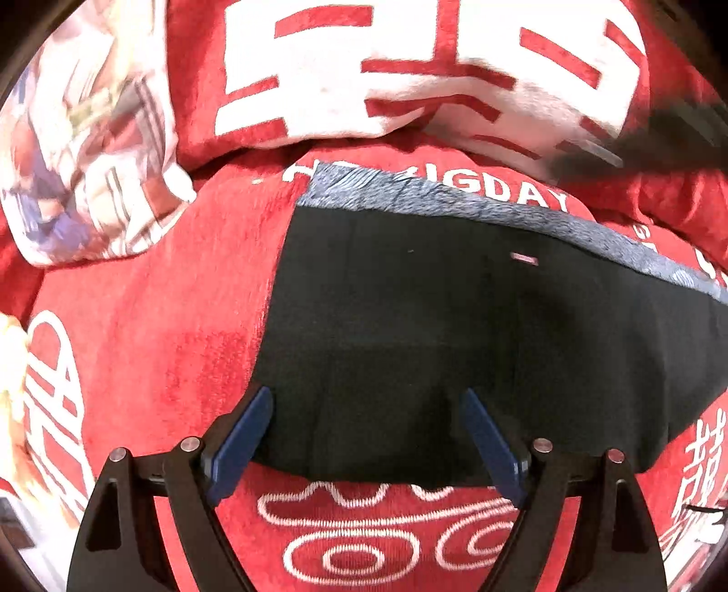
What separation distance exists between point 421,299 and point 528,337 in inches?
2.41

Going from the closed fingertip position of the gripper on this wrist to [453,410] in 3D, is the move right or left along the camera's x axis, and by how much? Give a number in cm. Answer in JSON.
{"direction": "right", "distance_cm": 4.0}

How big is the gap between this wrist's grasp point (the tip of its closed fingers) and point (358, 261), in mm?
63

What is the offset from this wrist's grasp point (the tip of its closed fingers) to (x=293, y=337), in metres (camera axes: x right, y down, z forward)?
(-0.034, -0.021, 0.004)

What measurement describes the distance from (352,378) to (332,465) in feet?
0.132

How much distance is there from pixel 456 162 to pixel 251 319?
18.7 cm

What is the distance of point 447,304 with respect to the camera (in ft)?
0.451

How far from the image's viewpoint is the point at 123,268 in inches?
6.75

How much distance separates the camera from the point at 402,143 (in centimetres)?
19.8

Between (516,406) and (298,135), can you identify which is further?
(298,135)

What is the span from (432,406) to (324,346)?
0.057 metres

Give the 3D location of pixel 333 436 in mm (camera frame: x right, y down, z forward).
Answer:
(-14, 55, 113)

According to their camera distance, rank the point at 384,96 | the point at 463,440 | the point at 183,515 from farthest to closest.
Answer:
the point at 384,96 → the point at 463,440 → the point at 183,515

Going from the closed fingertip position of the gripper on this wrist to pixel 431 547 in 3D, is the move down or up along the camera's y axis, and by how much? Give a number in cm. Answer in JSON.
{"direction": "down", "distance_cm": 7.7}

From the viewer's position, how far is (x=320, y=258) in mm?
152

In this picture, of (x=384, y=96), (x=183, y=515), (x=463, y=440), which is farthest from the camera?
(x=384, y=96)

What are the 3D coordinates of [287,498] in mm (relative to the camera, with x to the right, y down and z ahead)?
(-35, 86, 103)

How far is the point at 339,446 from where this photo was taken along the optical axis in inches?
4.36

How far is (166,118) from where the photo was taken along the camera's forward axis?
143 millimetres

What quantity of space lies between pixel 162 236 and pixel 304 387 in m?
0.173

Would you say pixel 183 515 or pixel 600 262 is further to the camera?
pixel 600 262

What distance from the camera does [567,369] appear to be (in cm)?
12.1

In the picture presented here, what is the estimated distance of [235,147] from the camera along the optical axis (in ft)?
0.590

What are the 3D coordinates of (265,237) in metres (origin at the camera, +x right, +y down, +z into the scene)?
(-0.061, -0.044, 0.162)

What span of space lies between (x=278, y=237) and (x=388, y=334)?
8.9cm

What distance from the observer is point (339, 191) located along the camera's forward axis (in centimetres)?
17.0
